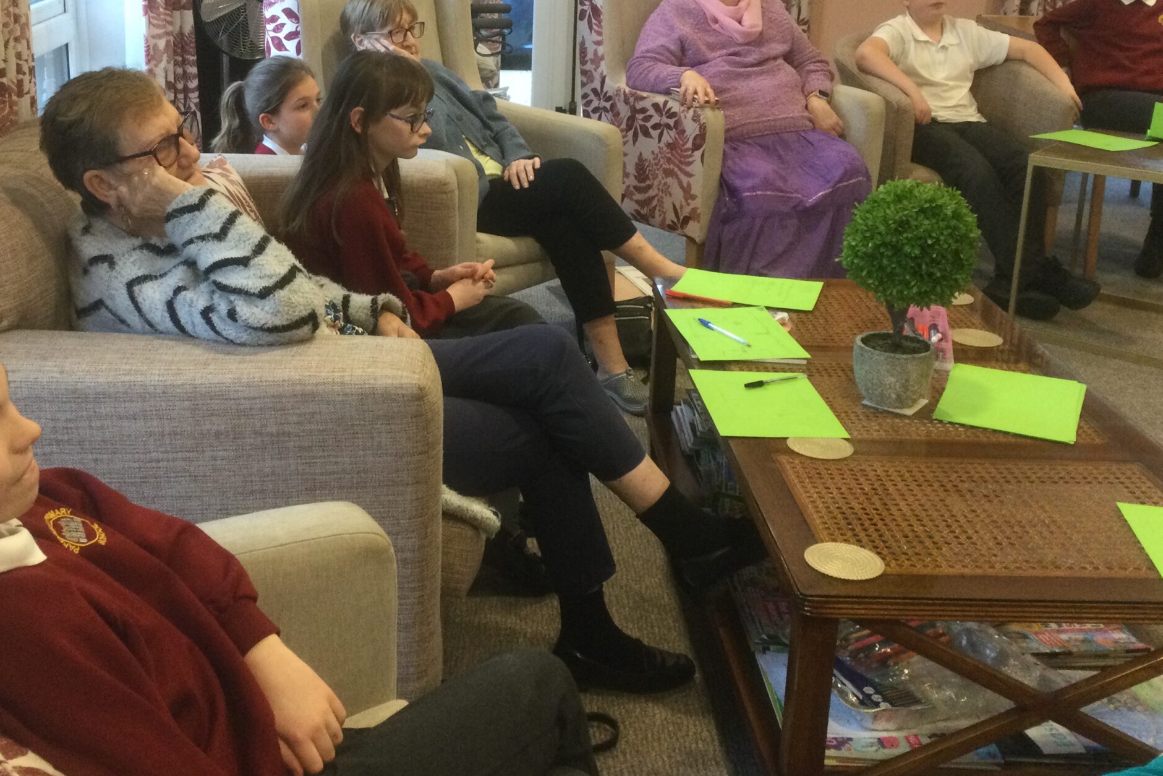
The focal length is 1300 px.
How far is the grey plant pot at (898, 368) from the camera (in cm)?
199.1
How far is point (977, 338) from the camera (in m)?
2.293
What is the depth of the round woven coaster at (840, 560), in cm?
156.2
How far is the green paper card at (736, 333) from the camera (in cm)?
227.1
